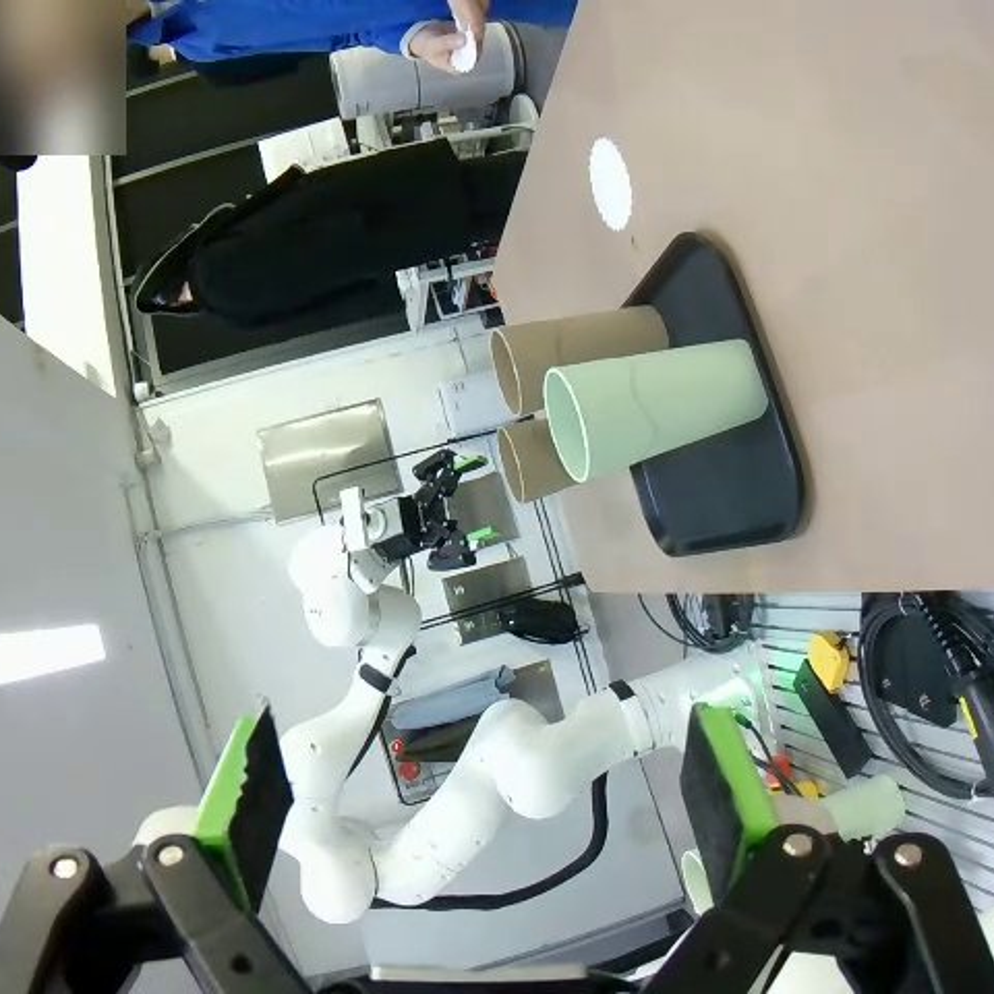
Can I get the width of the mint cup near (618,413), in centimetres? 7.2 cm.
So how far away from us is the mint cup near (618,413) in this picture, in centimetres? 51.0 cm.
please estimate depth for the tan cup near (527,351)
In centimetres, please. 65.3 cm.
